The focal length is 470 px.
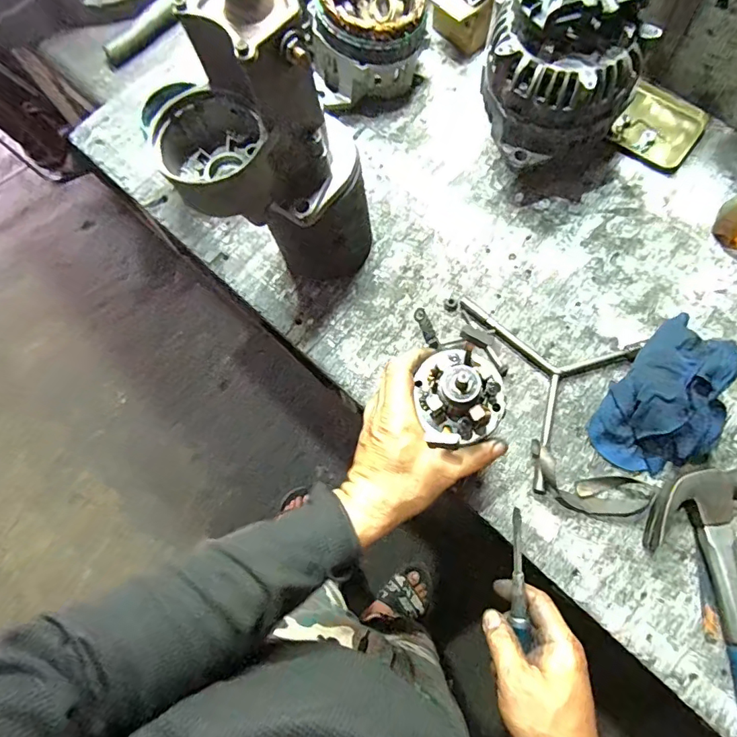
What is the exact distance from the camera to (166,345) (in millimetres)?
1503

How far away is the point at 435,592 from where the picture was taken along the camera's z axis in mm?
1214

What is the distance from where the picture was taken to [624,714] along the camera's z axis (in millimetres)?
1124

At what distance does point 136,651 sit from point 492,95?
0.592m

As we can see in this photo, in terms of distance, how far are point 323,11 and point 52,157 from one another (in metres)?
1.403

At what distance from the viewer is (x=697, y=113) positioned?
1.890 ft

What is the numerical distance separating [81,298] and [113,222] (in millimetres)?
286

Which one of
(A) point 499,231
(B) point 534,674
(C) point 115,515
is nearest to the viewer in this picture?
(B) point 534,674

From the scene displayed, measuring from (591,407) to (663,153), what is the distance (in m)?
0.349

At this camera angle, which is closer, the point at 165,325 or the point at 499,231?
the point at 499,231

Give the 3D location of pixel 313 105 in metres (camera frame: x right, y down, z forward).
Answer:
(-0.042, -0.206, 0.380)

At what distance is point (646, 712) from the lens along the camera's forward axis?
109.9 centimetres

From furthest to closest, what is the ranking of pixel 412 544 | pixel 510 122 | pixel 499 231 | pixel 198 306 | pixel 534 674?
pixel 198 306, pixel 412 544, pixel 499 231, pixel 510 122, pixel 534 674

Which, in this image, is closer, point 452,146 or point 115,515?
point 452,146

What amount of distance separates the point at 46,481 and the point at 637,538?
5.039ft

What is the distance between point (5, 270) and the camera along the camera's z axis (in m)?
1.618

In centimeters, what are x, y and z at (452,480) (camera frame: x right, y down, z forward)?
(6.9, 9.1, 37.6)

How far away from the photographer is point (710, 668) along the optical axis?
411mm

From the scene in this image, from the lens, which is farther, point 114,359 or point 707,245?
point 114,359

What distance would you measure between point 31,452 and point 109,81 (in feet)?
3.712

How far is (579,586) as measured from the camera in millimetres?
443

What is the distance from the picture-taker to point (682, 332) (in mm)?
447

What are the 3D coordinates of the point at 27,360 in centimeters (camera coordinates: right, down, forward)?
(-103.3, -2.1, 150.7)
